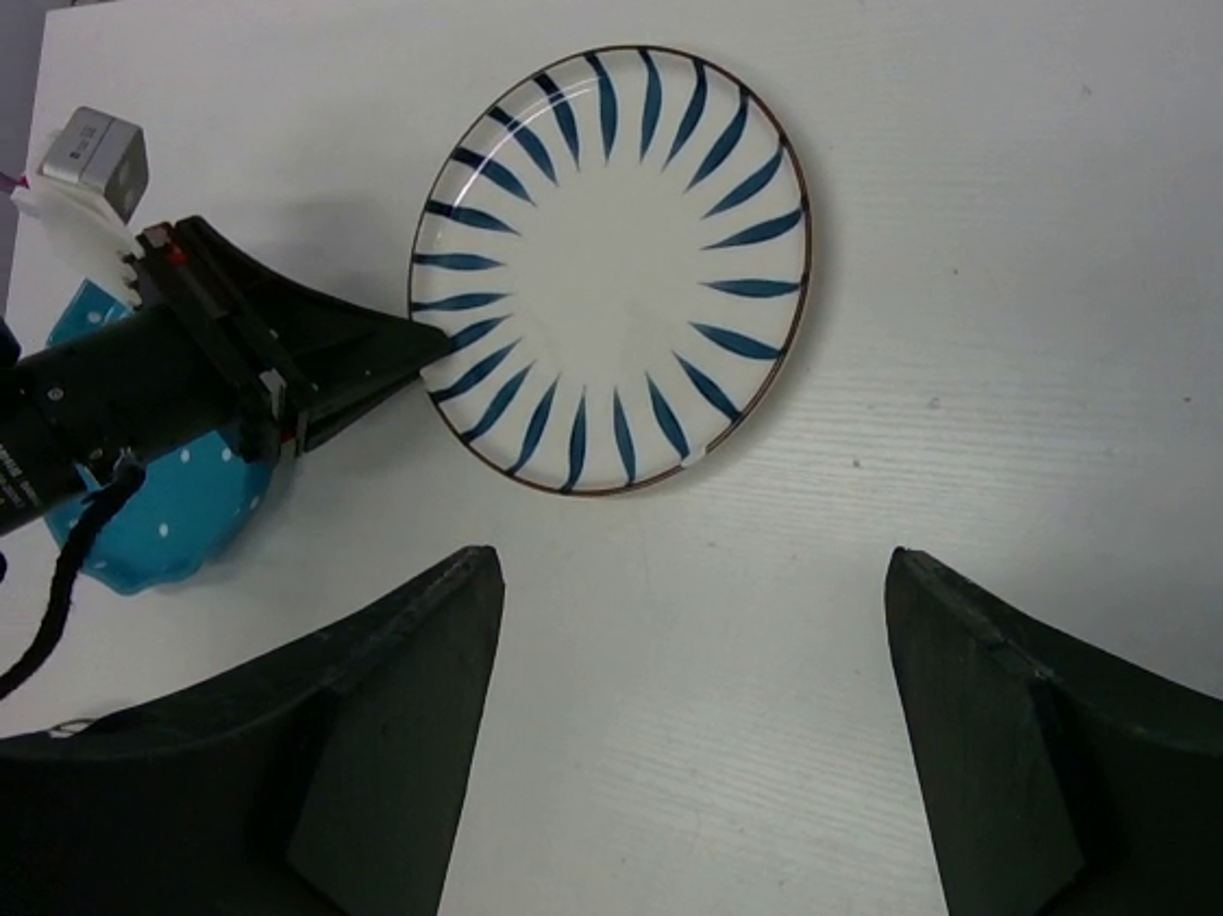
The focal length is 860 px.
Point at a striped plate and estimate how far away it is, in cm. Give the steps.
Location: (612, 255)
Edge pixels: (609, 48), (609, 492)
Apparent size = 492 - 48 = 444 px
Actual size ~ 20.8 cm
Distance = focal length * actual size / apparent size = 860 * 20.8 / 444 = 40.3 cm
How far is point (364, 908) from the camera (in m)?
0.09
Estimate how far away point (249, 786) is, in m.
0.07
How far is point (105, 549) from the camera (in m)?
0.50
